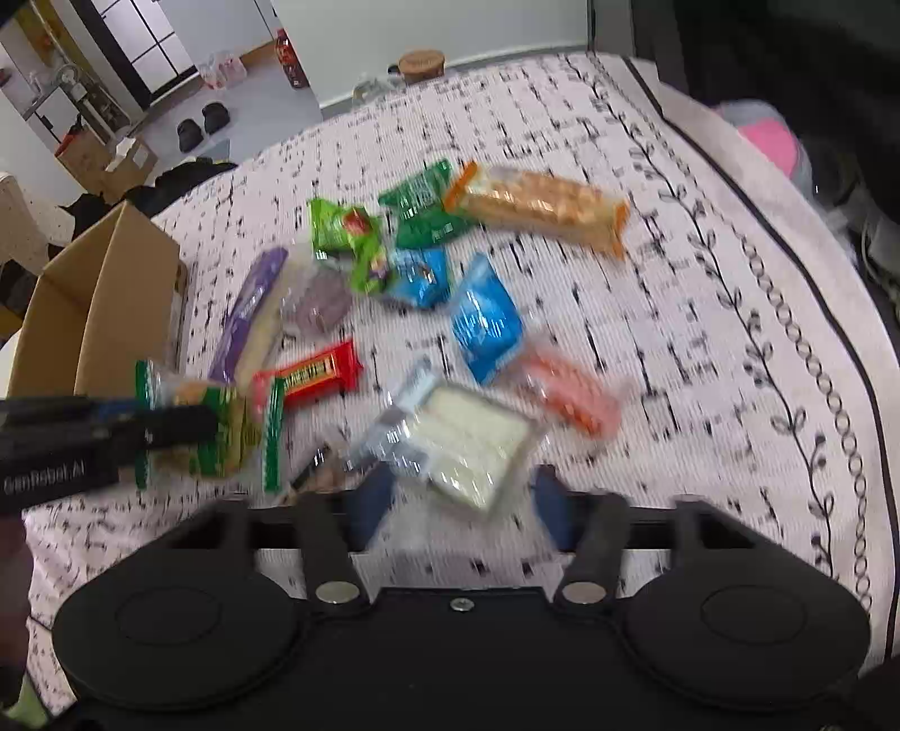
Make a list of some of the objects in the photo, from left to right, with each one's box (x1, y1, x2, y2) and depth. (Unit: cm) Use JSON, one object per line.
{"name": "green snack package", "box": [136, 360, 284, 493], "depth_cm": 19.9}
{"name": "black shoe", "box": [177, 119, 203, 153], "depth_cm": 131.1}
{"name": "black shoe", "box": [202, 102, 230, 135], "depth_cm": 132.4}
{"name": "purple snack package", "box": [209, 247, 289, 383], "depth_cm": 24.7}
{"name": "red snack package", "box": [250, 339, 363, 411], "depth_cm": 22.2}
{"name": "red bottle", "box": [275, 29, 309, 88], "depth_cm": 116.4}
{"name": "purple wrapped candy", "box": [281, 265, 352, 337], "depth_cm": 23.1}
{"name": "green snack package", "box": [309, 198, 379, 256], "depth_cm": 24.9}
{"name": "clear packaged white bread", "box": [345, 358, 540, 514], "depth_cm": 18.2}
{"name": "green snack package", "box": [349, 236, 391, 295], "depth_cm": 22.9}
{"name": "green snack package", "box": [378, 159, 472, 249], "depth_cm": 24.0}
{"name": "blue snack package", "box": [384, 247, 450, 309], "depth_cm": 23.3}
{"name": "orange packaged bread", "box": [443, 162, 630, 260], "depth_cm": 21.0}
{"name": "blue snack package", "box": [449, 253, 524, 385], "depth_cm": 20.0}
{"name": "red snack package", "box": [505, 341, 621, 439], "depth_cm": 19.8}

